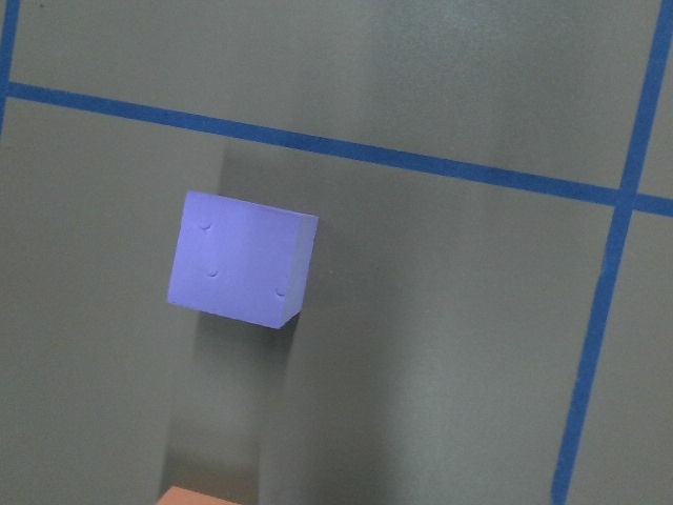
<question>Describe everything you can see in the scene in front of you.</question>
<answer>A purple block with three small marks on its face sits on a plain grey surface crossed by blue lines. Part of an orange object shows at the bottom edge, towards the left. Soft shadows fall around the block.</answer>
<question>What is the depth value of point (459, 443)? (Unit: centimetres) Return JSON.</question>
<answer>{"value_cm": 29.7}</answer>
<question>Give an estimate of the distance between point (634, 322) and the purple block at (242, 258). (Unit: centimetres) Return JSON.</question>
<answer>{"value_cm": 22.7}</answer>
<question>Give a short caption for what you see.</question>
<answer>Purple block on a blue-lined grey surface</answer>
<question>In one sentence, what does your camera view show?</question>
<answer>It shows a purple block on a grey surface marked with blue lines, with a bit of an orange object peeking in at the bottom edge.</answer>
